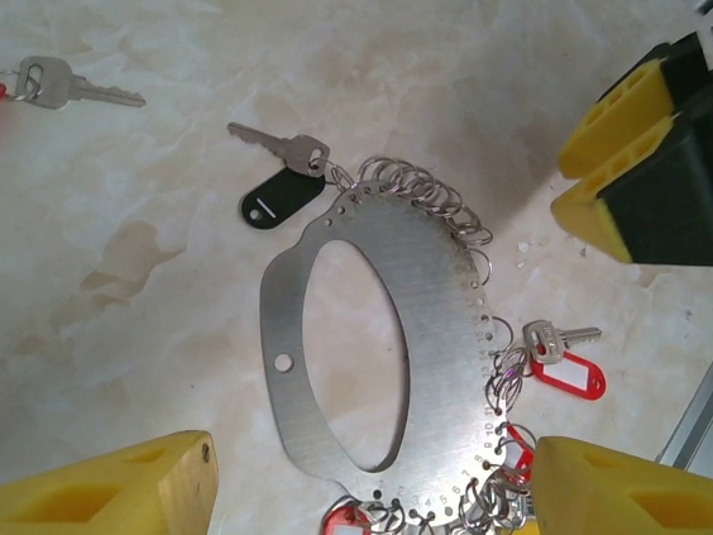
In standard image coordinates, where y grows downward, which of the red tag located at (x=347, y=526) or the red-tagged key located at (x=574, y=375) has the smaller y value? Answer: the red-tagged key
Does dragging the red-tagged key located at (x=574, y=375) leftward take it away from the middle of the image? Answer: no
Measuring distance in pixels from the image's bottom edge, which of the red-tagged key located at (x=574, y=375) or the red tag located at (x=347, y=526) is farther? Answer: the red-tagged key
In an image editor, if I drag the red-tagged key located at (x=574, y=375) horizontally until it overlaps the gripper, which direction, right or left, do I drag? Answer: left
